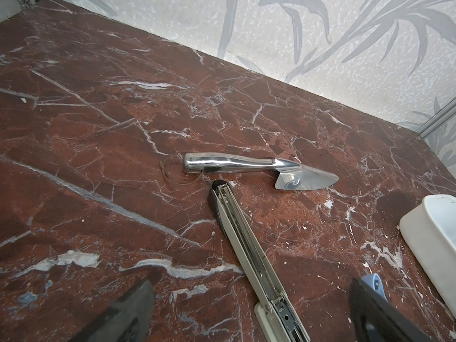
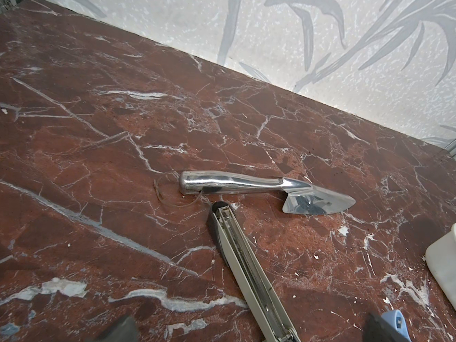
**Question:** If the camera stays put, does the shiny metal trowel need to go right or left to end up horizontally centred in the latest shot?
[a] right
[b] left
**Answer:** b

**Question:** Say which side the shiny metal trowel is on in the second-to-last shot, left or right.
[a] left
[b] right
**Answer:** b

